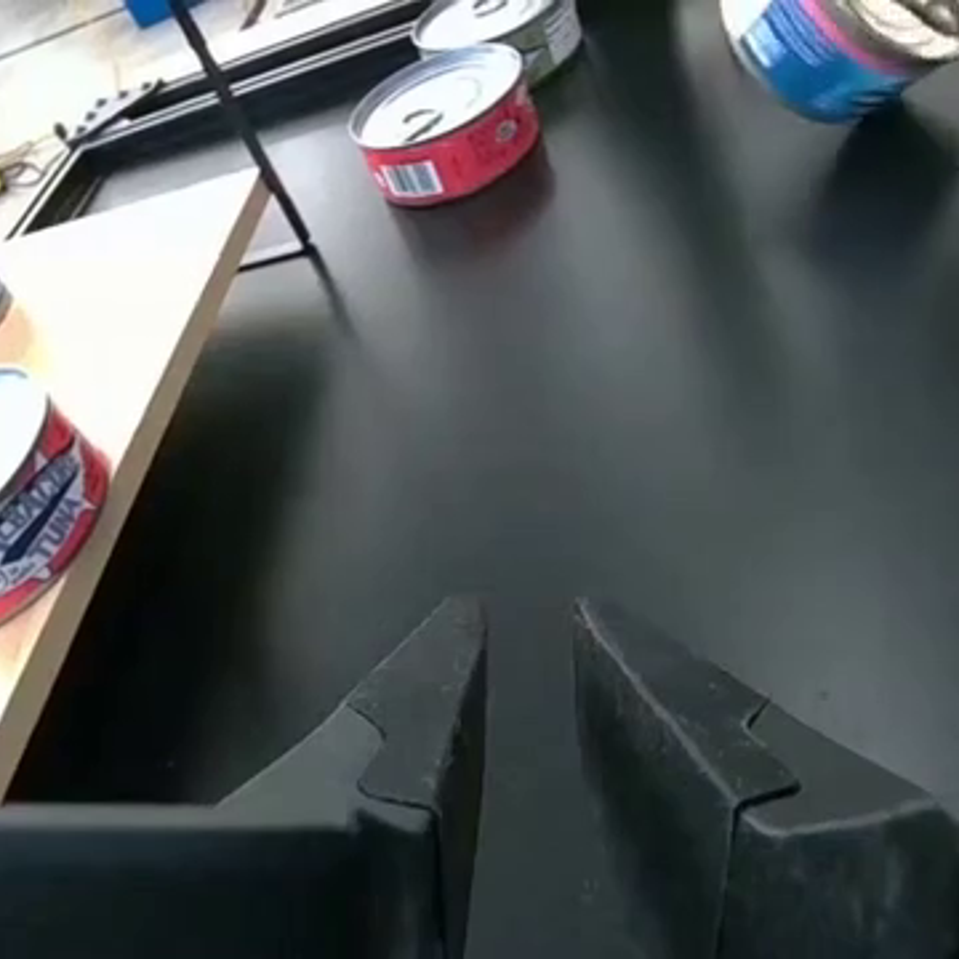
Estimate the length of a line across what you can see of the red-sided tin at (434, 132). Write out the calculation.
Physical size: about 8.0 cm
Edge pixels: (368, 165), (528, 86)
Size in pixels = sqrt((528 - 368)^2 + (165 - 86)^2) = 178 px
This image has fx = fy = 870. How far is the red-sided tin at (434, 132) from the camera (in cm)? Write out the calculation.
Depth = focal length * physical size / size in pixels = 870 * 8.0 / 178 = 39.1 cm
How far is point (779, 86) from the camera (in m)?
0.309
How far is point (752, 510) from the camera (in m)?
0.233
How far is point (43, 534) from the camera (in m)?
0.245
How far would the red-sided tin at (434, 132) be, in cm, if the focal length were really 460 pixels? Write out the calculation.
Depth = focal length * physical size / size in pixels = 460 * 8.0 / 178 = 20.7 cm
